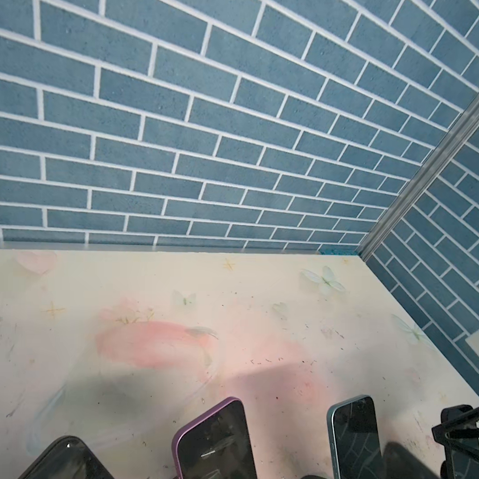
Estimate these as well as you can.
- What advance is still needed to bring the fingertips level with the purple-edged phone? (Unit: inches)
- Looks like 4.0 inches.
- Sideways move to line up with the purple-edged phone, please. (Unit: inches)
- 0.5 inches left, more or less.
